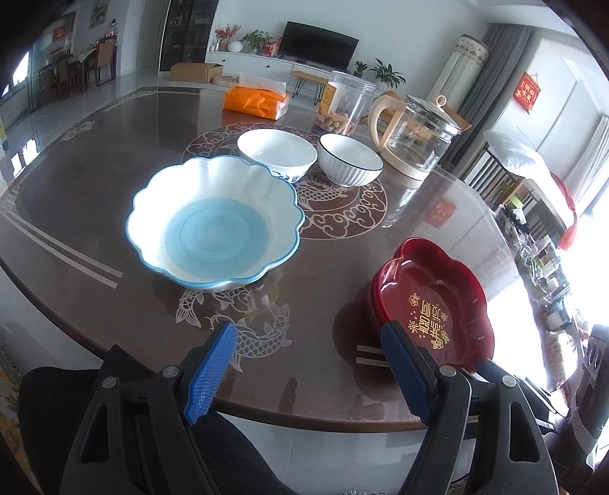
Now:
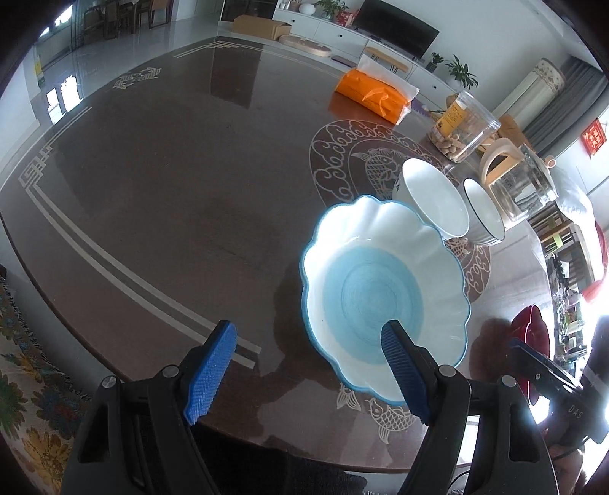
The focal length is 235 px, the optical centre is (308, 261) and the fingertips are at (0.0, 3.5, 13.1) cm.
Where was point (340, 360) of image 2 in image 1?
[172, 271]
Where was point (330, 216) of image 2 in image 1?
[161, 174]
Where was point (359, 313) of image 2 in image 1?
[194, 241]
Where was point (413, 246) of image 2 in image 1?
[250, 187]
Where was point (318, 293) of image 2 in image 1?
[162, 231]
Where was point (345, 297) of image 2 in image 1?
[183, 232]
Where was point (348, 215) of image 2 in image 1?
[180, 173]
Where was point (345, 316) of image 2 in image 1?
[181, 245]
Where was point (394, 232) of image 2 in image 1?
[229, 180]
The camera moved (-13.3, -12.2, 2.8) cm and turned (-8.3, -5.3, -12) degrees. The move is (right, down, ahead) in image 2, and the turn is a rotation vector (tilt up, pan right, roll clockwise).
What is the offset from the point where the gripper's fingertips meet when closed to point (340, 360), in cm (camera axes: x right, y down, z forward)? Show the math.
Match in image 1: (172, 271)
Lens distortion: large, but it mostly cancels out here
With the camera's turn undone = (172, 271) rotated by (8.3, 5.3, 12) degrees = (202, 212)
Shift in y = 212 − 360 = -148 px
Pixels from centre = 212 − 261 = -49 px
Depth = (focal length × move down − pixels from centre × move ahead) / shift = (235 × (-12.2) − (-49) × 2.8) / (-148) = (-2867 − (-137.2)) / (-148) = -2729.8 / (-148) = 18.4 cm
Right of the camera ≈ 2.7 cm
Down from the camera ≈ 8.2 cm
From the fingertips = (right, down, depth) − fingertips = (2.7, 8.2, 18.4) − (0.0, 3.5, 13.1) = (2.7, 4.7, 5.3) cm
Between the fingers? no
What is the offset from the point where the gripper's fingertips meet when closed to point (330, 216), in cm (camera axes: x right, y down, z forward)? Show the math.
Match in image 1: (161, 174)
Lens distortion: too large to triangulate
Depth ≈ 17.4 cm
Right of the camera = (x − centre x) × depth / focal length = (330 − 308) × 17.4 / 235 = 1.6 cm
Down from the camera = (y − centre y) × depth / focal length = (216 − 261) × 17.4 / 235 = -3.3 cm
From the fingertips = (right, down, depth) − fingertips = (1.6, -3.3, 17.4) − (0.0, 3.5, 13.1) = (1.6, -6.8, 4.3) cm
Between the fingers? no
